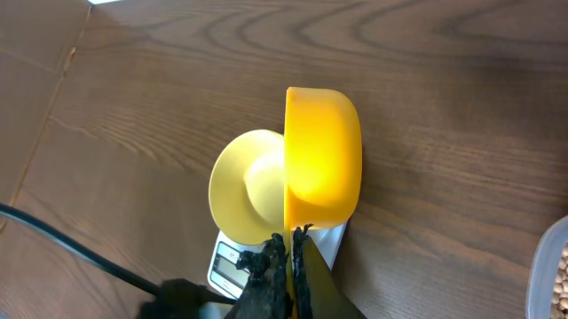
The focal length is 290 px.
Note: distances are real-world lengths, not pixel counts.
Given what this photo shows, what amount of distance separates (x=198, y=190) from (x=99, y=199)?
26.8 centimetres

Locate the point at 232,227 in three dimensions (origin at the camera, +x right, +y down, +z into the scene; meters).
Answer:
(-0.052, 0.075, 0.310)

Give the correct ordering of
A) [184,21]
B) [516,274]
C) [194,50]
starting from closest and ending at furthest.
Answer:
[516,274]
[194,50]
[184,21]

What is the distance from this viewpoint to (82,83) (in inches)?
28.72

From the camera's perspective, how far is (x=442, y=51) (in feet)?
1.03

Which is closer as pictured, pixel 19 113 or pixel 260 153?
pixel 260 153

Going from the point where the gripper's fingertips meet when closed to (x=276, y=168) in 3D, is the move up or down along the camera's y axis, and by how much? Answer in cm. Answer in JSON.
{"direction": "up", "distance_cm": 2.2}

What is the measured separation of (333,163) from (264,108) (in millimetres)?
325

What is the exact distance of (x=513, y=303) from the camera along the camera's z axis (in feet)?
0.79

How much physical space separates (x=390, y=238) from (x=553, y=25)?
25.5cm

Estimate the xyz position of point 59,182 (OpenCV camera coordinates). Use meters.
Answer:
(-0.520, 0.057, 0.670)

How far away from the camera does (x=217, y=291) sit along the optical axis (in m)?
0.38

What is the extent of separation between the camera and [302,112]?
108 mm

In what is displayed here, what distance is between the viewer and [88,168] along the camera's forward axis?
2.030 ft

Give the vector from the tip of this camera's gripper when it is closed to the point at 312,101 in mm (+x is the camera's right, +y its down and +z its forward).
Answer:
(12, -57, 17)

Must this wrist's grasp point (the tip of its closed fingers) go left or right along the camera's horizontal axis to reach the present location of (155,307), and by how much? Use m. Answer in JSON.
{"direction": "left", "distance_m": 0.093}

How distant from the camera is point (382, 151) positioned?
1.052ft

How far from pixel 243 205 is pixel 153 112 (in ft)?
1.06

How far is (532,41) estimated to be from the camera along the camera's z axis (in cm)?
27.5

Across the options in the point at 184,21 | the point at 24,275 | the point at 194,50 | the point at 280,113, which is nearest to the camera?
the point at 280,113

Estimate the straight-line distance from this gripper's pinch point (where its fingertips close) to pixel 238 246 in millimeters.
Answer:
279

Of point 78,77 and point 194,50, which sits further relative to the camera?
point 78,77

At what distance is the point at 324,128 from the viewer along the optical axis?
0.348 ft

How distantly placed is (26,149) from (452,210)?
3.240 ft

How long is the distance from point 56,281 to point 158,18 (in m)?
0.59

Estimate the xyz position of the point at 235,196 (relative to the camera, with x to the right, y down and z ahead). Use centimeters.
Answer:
(-5.4, 4.5, 33.9)

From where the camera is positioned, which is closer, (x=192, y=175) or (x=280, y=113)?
(x=280, y=113)
